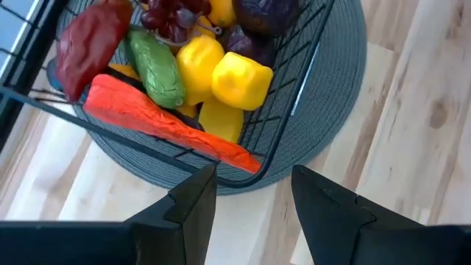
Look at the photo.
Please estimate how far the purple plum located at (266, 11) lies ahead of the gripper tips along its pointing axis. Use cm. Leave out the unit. 12.7
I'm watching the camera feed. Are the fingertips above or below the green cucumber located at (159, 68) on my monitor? below
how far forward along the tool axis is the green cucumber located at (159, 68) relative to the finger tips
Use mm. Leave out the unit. 84
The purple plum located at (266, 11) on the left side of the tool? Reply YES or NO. NO
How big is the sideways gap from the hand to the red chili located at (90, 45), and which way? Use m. 0.122 left
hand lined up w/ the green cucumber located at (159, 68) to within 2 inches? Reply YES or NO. NO
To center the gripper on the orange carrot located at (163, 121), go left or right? left
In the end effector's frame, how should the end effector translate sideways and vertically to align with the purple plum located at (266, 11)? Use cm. 1.4 right and 8.5 up
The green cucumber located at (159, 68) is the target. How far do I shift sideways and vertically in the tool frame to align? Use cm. 6.8 left and 4.2 up
